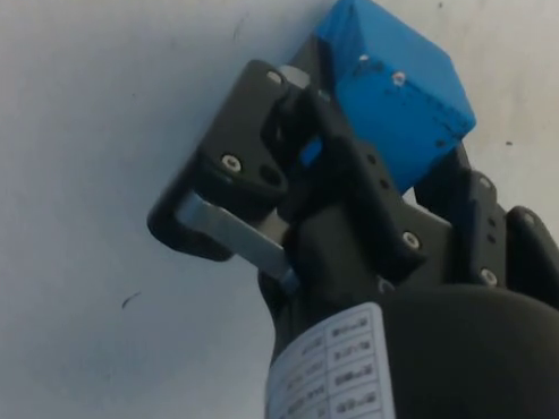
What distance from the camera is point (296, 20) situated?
0.922ft

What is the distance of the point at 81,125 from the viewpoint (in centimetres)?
31.0

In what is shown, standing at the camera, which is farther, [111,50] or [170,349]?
[170,349]

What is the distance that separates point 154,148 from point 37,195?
64mm

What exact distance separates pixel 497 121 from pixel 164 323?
0.211 metres

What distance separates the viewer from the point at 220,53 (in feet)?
0.950

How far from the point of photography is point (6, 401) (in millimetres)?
435

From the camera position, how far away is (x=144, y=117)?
308mm

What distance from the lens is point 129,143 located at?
317 millimetres

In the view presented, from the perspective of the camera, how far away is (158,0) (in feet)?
0.900

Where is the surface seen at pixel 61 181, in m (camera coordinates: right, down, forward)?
(-0.103, -0.013, 0.330)

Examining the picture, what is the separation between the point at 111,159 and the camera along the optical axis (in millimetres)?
322

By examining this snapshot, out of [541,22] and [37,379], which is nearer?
[541,22]

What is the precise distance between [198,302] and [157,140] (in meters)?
0.109

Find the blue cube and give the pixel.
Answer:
(398, 85)

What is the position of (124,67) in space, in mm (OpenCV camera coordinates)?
(-66, -60, 293)

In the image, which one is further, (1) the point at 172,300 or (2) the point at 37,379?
(2) the point at 37,379

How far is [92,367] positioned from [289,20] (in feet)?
0.814
